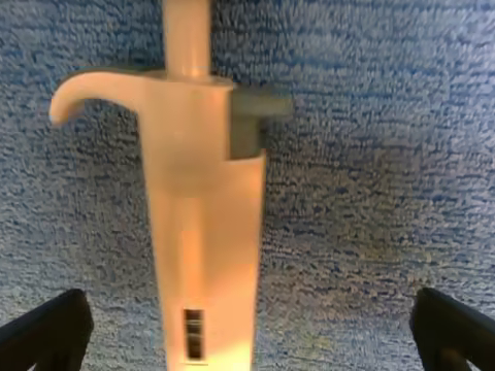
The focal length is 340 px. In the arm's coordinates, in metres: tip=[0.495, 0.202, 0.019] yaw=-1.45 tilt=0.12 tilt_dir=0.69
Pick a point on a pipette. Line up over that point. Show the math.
Pipette: pixel (203, 207)
Spot straight below the gripper: (246, 294)
Gap right in the picture: about -0.011 m
Gap up in the picture: about 0.031 m
Picture right, in the arm's axes = (cos(yaw), sin(yaw)) = (cos(-1.45), sin(-1.45)) = (0.121, -0.993)
Picture up, in the arm's axes = (-sin(yaw), cos(yaw)) = (0.993, 0.121)
Move = gap right * picture right + gap up * picture up = -0.011 * (0.121, -0.993) + 0.031 * (0.993, 0.121) = (0.029, 0.015) m
Goal = tip + move = (0.495, 0.202) + (0.029, 0.015) = (0.524, 0.217) m
Length of the move = sqrt(0.029^2 + 0.015^2) = 0.033 m
Lined up to begin with (within 0.02 m)? 0.033 >= 0.02, so no
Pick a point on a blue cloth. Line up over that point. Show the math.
Blue cloth: pixel (435, 155)
Spot straight below the gripper: (246, 294)
Gap right in the picture: about 0.055 m
Gap up in the picture: about 0.041 m
Picture right, in the arm's axes = (cos(yaw), sin(yaw)) = (cos(-1.45), sin(-1.45)) = (0.121, -0.993)
Picture up, in the arm's axes = (-sin(yaw), cos(yaw)) = (0.993, 0.121)
Move = gap right * picture right + gap up * picture up = 0.055 * (0.121, -0.993) + 0.041 * (0.993, 0.121) = (0.047, -0.050) m
Goal = tip + move = (0.495, 0.202) + (0.047, -0.050) = (0.542, 0.152) m
Length of the move = sqrt(0.047^2 + (-0.050)^2) = 0.069 m
Lined up to begin with (within 0.02 m)? 0.069 >= 0.02, so no
